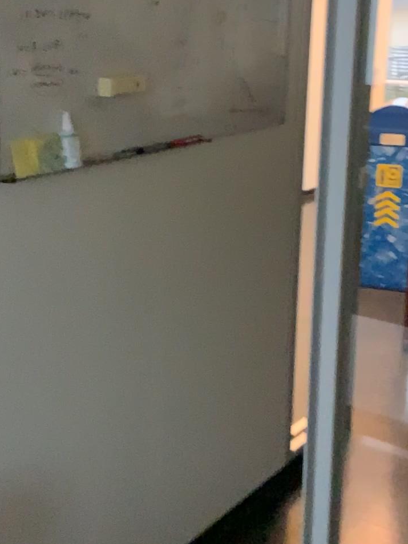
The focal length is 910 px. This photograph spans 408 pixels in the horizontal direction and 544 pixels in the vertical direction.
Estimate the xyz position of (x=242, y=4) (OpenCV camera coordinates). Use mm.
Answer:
(109, -741, 2500)

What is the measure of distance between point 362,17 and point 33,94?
0.98 meters

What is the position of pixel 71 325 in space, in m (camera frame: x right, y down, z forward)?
(-0.31, 0.13, 2.16)

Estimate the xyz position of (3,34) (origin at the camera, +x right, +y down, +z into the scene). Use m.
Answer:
(-0.40, -0.47, 1.77)

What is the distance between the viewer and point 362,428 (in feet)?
12.0

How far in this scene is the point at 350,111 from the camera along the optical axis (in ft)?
3.62

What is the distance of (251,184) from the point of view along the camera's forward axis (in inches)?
108

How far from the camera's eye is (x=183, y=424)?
266 cm

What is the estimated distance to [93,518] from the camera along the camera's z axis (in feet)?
7.81

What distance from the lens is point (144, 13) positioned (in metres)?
2.13

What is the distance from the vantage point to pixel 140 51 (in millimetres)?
2140

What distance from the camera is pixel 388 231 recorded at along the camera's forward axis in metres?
4.65

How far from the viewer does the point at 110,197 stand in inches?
86.2

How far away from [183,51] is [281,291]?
1.00 m

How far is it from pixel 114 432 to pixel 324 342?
133cm
